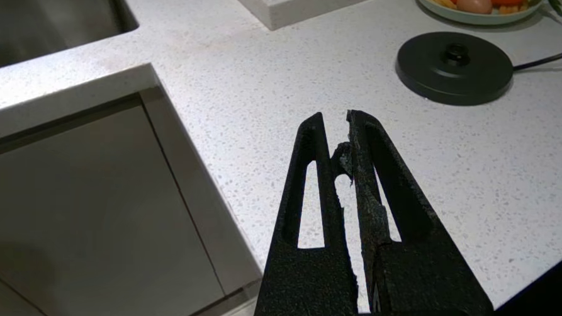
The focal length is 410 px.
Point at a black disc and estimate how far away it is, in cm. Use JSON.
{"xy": [452, 66], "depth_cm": 50.4}
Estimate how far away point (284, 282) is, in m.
0.080
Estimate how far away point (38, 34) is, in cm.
91.0
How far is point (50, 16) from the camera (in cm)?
90.3
